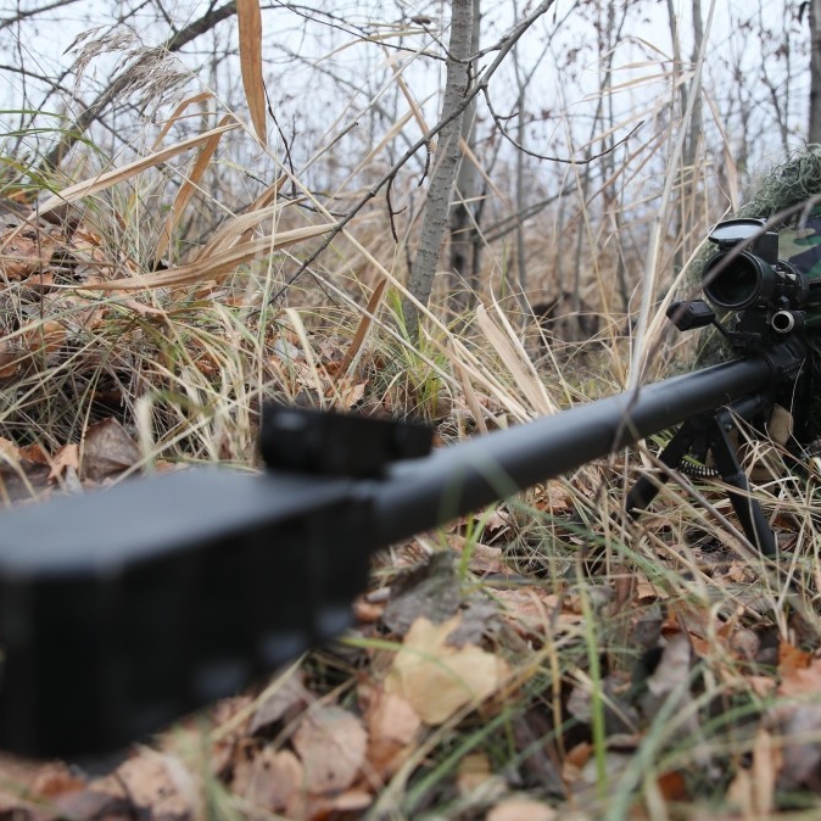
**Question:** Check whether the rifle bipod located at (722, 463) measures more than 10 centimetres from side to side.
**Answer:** Yes.

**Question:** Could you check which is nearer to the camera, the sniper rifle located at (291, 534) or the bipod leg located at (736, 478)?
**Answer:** The sniper rifle.

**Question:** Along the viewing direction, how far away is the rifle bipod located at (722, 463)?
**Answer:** Around 1.132 metres.

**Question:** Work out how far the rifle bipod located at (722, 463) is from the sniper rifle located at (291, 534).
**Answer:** Around 0.615 metres.

